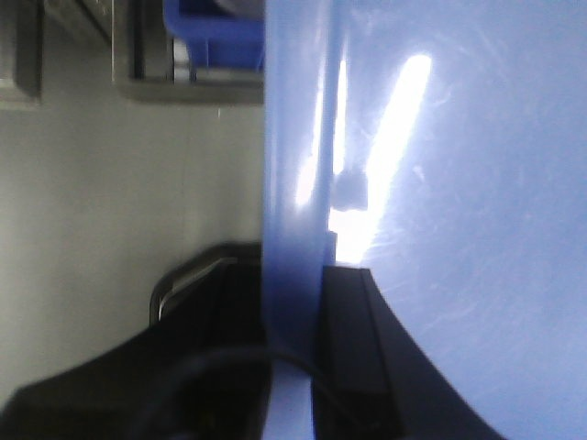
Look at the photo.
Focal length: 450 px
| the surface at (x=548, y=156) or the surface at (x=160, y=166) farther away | the surface at (x=160, y=166) |
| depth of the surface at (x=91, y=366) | 0.068 m |
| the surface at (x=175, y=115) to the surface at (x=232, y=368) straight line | 1.006 m |
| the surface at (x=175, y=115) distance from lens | 1.033 m |
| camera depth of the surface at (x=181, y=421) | 0.068 m |
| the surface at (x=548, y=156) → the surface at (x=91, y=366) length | 0.158 m |
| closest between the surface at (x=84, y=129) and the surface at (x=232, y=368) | the surface at (x=232, y=368) |
